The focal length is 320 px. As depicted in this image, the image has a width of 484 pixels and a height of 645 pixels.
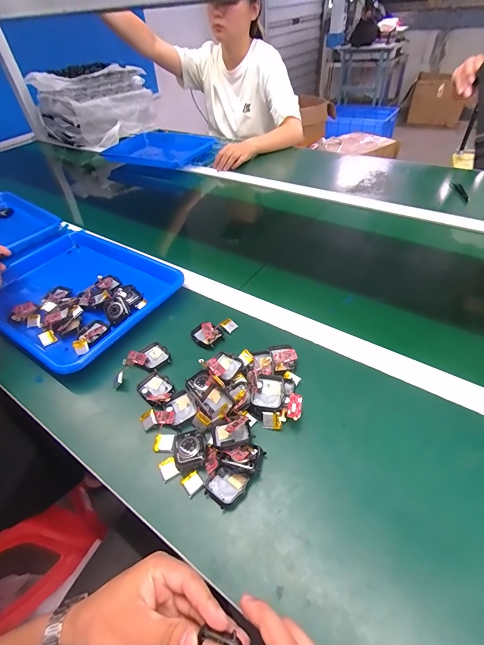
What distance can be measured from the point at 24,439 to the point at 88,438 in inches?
10.07

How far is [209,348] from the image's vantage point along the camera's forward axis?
46.5cm

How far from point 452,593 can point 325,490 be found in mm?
121

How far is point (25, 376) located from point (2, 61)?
1.234 meters

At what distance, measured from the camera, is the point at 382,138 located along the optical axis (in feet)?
7.492

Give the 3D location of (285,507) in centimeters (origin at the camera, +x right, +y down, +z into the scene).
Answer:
(4.4, 18.6, 32.1)

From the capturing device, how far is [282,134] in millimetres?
1028

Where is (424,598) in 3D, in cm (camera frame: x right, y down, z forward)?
(15.2, 23.0, 26.7)

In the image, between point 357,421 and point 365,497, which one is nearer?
point 365,497

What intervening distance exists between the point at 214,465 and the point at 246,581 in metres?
0.103

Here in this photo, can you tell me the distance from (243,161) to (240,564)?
0.964m

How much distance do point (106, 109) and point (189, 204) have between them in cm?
43.8

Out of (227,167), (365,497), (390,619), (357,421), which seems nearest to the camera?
(390,619)

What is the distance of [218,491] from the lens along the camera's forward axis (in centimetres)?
33.1

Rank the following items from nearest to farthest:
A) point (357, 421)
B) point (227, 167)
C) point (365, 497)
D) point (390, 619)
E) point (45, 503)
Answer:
point (390, 619) < point (365, 497) < point (357, 421) < point (45, 503) < point (227, 167)

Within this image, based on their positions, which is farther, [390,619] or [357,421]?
[357,421]

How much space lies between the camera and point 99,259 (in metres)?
0.688

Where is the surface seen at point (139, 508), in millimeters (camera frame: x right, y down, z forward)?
(-105, 190, 328)

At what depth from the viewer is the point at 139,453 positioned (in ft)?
1.212

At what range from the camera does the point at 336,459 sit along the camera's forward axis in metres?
0.352

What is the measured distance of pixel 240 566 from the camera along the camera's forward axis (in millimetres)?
291

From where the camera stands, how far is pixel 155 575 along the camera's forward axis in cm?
27.2

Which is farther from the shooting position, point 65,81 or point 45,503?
point 65,81
